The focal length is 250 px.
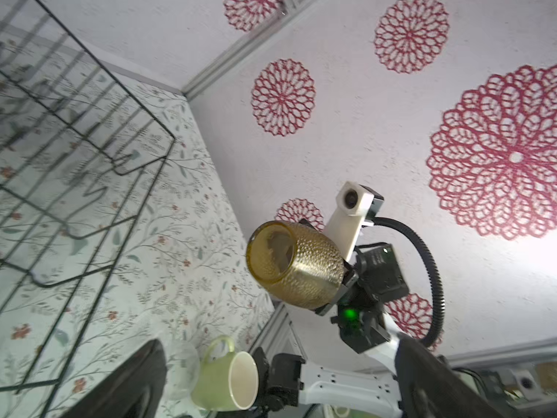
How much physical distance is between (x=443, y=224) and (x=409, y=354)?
2.264 feet

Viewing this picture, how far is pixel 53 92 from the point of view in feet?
1.425

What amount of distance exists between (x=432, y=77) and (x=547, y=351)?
27.13 inches

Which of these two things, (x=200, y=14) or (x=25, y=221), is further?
(x=200, y=14)

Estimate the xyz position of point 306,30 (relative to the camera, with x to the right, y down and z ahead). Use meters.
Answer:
(0.081, -0.466, 0.692)

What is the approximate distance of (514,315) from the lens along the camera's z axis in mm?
617

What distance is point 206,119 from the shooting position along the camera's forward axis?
851 mm

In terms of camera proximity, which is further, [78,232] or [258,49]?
[258,49]

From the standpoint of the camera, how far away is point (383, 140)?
0.669 m

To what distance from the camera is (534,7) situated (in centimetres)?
51.4

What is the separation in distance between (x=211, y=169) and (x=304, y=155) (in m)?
0.281

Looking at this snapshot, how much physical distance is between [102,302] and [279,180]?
543 mm

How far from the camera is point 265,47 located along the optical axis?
2.432 ft

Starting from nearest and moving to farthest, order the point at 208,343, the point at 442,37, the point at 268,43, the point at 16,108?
the point at 16,108, the point at 208,343, the point at 442,37, the point at 268,43

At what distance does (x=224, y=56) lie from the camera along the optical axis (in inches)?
29.76

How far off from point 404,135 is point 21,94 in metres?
0.770

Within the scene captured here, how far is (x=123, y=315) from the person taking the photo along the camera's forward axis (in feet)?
1.315

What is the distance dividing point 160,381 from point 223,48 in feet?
2.689

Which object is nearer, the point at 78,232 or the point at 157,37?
the point at 78,232

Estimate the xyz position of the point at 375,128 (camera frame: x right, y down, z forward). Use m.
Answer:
(0.268, -0.207, 0.671)

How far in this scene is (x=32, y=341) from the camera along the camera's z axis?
1.003 feet

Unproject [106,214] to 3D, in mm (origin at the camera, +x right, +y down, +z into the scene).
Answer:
(-294, 10, 437)

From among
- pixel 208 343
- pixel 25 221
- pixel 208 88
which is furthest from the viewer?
pixel 208 88
